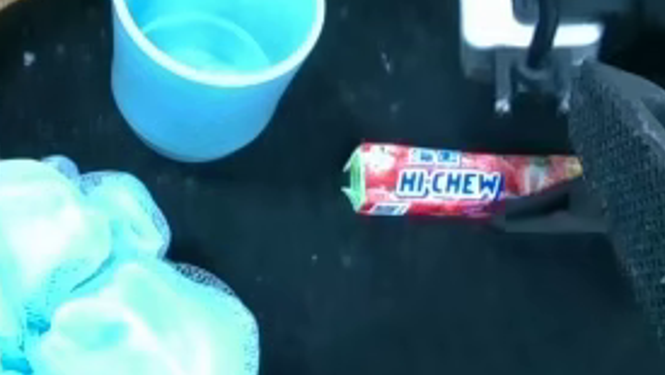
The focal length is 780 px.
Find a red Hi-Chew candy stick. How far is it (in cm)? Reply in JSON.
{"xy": [409, 180], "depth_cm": 34.9}
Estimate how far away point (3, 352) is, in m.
0.227
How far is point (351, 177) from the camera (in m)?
0.359
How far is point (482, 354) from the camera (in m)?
0.338
